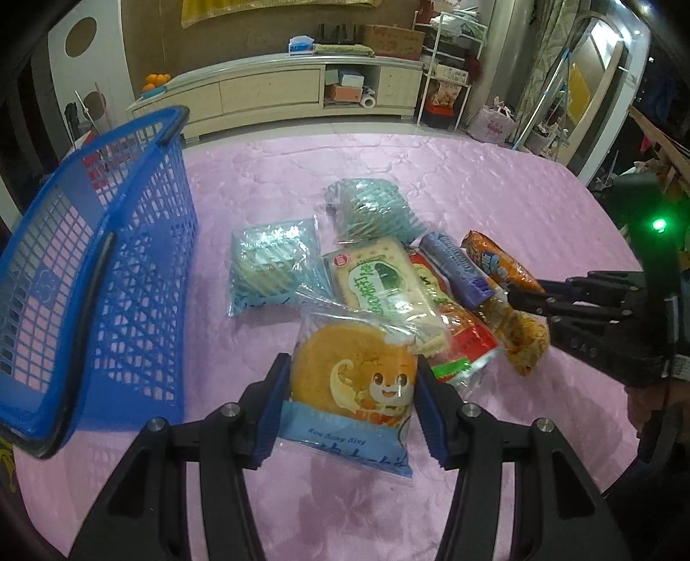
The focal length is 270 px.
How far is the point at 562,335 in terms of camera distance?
11.1cm

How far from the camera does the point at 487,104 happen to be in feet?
3.953

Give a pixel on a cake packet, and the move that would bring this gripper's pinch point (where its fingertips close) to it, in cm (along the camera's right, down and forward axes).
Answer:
[351, 379], offset (0.1, -0.2, -3.8)

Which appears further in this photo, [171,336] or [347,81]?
[347,81]

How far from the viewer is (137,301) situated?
0.338 feet

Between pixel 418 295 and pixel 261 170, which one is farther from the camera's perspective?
pixel 261 170

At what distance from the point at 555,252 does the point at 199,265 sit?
1.326 ft

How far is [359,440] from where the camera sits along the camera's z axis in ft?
0.269

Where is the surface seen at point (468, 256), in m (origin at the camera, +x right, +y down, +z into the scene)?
(0.102, -0.028, 0.210)

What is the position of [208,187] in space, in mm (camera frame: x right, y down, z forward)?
(-170, -123, 271)

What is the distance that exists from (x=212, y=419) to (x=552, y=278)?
329 mm

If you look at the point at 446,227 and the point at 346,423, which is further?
the point at 446,227

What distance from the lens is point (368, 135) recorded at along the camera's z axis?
35.8cm

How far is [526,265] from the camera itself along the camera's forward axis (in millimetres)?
244

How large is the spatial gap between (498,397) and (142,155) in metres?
0.288

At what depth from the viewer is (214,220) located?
240mm

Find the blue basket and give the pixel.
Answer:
(86, 268)

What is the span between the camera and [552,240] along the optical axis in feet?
0.901

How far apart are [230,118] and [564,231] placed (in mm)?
1481
